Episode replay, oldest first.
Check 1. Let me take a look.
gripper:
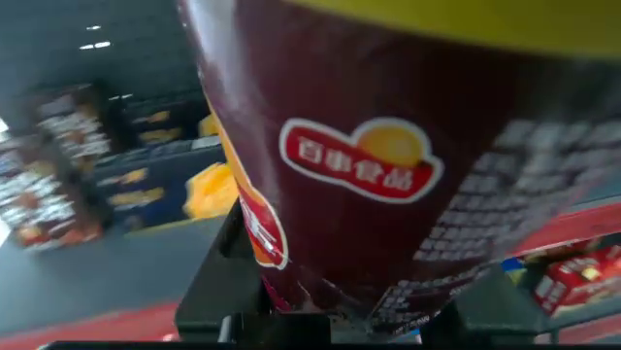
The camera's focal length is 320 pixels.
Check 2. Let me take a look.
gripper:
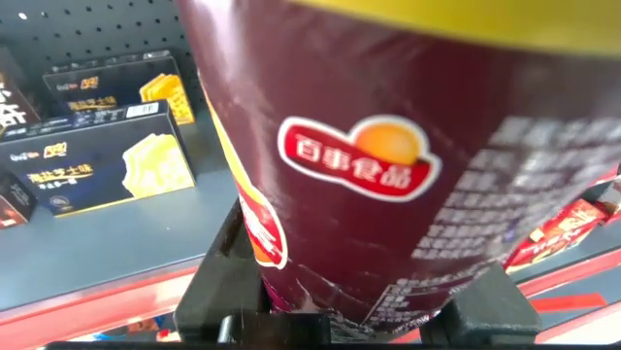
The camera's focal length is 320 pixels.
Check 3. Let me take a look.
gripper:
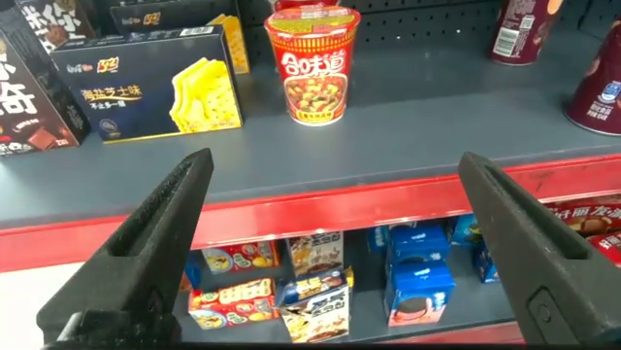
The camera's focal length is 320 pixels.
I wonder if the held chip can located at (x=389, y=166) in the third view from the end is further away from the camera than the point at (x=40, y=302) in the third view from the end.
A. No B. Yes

A. No

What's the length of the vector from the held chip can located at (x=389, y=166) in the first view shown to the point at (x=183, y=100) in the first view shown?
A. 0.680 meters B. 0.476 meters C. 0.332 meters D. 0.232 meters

B. 0.476 meters

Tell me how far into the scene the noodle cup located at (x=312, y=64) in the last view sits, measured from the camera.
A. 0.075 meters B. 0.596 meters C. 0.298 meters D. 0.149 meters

C. 0.298 meters

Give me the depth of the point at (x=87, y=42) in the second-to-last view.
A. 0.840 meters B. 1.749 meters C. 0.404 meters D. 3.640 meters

C. 0.404 meters

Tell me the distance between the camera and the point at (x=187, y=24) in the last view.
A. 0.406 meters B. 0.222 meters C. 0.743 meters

A. 0.406 meters

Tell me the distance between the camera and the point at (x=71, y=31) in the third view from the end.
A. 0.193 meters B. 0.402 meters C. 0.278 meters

B. 0.402 meters

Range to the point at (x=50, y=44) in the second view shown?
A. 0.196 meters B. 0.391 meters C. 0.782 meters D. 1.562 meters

B. 0.391 meters

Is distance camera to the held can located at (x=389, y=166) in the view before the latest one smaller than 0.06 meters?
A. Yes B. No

A. Yes

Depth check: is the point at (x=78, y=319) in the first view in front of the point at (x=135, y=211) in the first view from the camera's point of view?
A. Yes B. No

A. Yes

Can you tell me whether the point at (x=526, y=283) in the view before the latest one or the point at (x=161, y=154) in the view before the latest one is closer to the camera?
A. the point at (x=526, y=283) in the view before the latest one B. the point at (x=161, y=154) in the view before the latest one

B. the point at (x=161, y=154) in the view before the latest one

